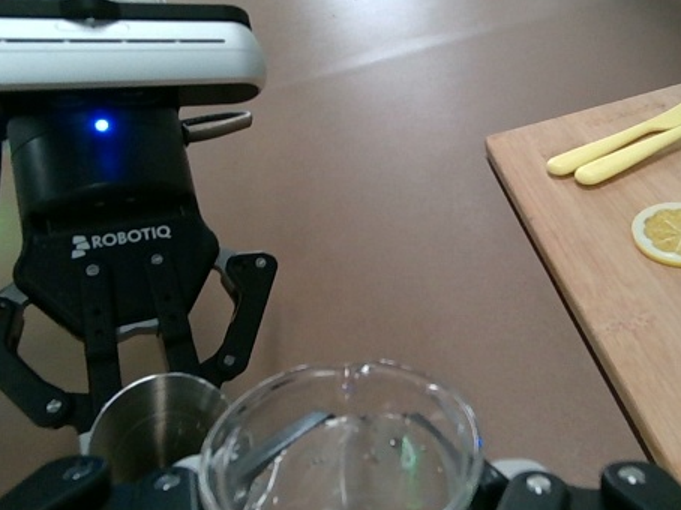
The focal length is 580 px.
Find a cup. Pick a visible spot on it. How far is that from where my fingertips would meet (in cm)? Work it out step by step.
Where the fingertips would meet: at (372, 428), depth ≈ 16.4 cm
Cup: at (344, 468), depth ≈ 12.6 cm
Forward = object depth − fingertip depth = 12.6 − 16.4 = -3.8 cm
Right of the fingertips ≈ -0.4 cm
Down from the fingertips ≈ -0.5 cm
Straight-line distance = √(forward² + right² + down²) = √((-3.8)² + (-0.4)² + (-0.5)²) = 3.9 cm
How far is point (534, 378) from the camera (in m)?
0.33
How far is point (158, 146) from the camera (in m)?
0.23
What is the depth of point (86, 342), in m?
0.21
